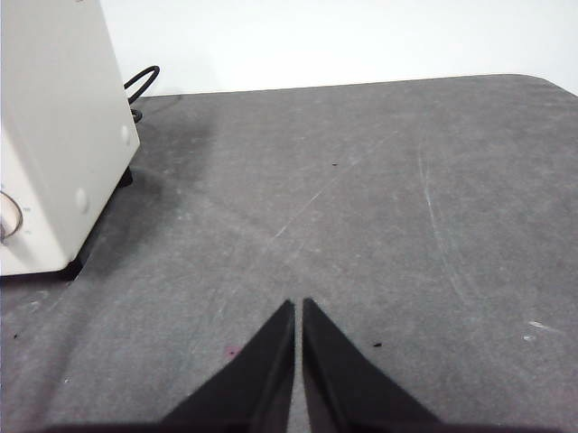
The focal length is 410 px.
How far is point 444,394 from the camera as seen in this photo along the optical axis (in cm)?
22.0

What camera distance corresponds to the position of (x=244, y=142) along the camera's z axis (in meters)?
0.504

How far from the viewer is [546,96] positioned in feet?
1.920

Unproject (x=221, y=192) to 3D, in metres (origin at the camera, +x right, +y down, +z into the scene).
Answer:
(-0.075, -0.023, 0.407)

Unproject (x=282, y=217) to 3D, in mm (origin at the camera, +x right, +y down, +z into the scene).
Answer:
(-13, 2, 366)

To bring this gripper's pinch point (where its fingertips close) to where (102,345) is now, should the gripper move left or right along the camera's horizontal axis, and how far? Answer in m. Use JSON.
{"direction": "left", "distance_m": 0.123}

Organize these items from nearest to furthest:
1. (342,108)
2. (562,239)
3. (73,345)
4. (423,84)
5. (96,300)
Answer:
(73,345), (96,300), (562,239), (342,108), (423,84)

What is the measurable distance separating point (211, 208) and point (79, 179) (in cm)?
11.7

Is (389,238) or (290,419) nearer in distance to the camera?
(290,419)

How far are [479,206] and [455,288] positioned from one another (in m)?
0.114

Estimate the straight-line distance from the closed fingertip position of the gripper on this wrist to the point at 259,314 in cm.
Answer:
15.6

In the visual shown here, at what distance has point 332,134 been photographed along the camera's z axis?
513mm

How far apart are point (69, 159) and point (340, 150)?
28.4cm

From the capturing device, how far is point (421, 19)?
631mm

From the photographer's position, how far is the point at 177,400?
0.737ft

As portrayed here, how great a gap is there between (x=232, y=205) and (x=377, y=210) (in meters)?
0.135

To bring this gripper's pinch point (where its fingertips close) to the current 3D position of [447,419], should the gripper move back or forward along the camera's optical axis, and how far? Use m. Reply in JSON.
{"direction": "forward", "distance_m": 0.085}

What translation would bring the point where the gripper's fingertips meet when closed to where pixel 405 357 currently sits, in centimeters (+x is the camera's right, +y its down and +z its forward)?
(6.3, 5.4, 11.6)

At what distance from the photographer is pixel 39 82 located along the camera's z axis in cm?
25.9

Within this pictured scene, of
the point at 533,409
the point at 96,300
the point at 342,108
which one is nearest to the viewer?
the point at 533,409

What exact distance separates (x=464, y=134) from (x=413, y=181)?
138 millimetres

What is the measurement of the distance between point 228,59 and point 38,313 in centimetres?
48.9

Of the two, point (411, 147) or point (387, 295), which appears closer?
point (387, 295)

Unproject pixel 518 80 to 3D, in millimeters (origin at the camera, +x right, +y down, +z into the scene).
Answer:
(355, -215, 652)

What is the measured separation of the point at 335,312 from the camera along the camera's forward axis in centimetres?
27.1

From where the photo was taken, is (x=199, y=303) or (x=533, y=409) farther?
(x=199, y=303)

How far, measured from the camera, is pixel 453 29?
64.1cm
